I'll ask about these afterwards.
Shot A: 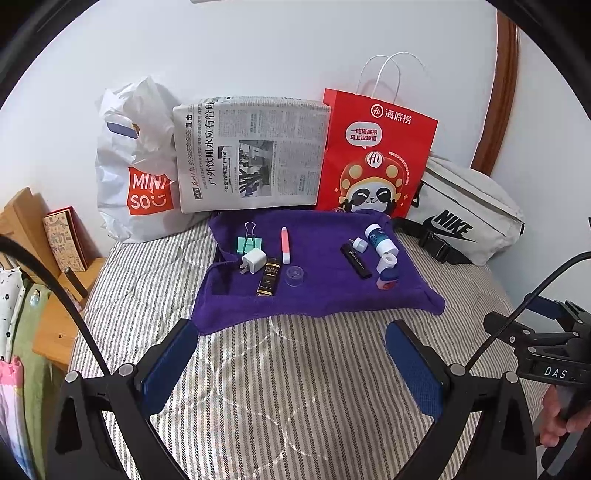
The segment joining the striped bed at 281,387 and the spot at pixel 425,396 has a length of 209mm.
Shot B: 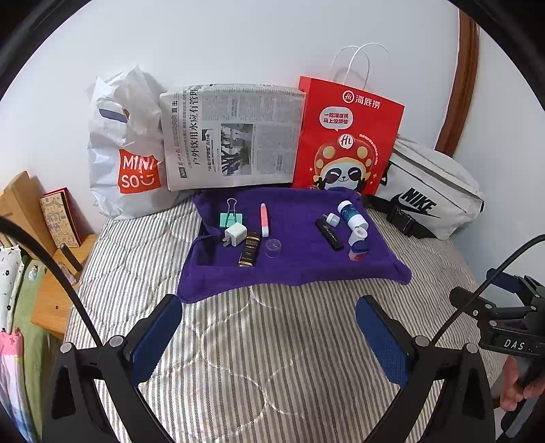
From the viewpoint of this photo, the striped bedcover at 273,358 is 233mm away.
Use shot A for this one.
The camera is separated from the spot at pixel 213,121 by 313mm.
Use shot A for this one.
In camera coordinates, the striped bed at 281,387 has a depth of 235mm.
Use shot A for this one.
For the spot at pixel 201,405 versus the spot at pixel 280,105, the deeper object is the spot at pixel 280,105.
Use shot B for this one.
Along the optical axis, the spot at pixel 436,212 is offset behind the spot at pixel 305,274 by 96mm.
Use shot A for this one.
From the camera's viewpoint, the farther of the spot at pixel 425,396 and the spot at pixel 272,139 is the spot at pixel 272,139.
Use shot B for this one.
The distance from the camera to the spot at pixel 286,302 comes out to 293mm.
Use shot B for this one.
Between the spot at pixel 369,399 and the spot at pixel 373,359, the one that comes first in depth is the spot at pixel 369,399.
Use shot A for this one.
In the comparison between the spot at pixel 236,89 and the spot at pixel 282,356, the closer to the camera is the spot at pixel 282,356.
